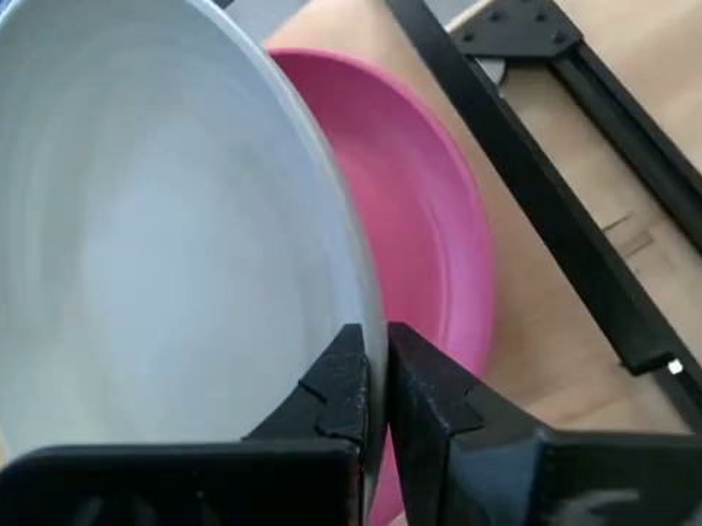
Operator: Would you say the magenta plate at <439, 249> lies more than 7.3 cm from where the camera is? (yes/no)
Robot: Yes.
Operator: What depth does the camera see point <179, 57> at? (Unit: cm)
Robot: 12.6 cm.
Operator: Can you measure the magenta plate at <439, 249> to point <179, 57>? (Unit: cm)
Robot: 10.9 cm.
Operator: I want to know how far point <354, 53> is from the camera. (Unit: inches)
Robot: 8.1 in.
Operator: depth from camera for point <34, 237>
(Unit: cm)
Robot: 17.6 cm.
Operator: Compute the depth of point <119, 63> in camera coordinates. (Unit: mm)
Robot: 139 mm.
